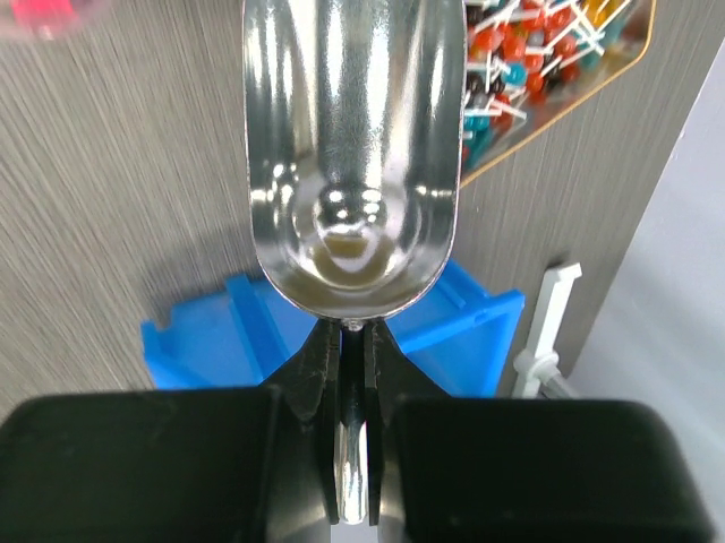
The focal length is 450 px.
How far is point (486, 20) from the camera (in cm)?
26.6
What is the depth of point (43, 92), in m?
0.208
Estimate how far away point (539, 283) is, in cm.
51.8
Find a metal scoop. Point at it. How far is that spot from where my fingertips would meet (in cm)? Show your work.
Where the fingertips would meet: pixel (355, 324), depth ≈ 14.9 cm
Metal scoop: pixel (351, 147), depth ≈ 11.5 cm
Ahead = object depth - fingertip depth = 11.5 - 14.9 = -3.4 cm
Right of the fingertips ≈ 0.0 cm
Down from the fingertips ≈ -5.0 cm
Total distance = √(ahead² + right² + down²) = √((-3.4)² + 0.0² + (-5.0)²) = 6.0 cm
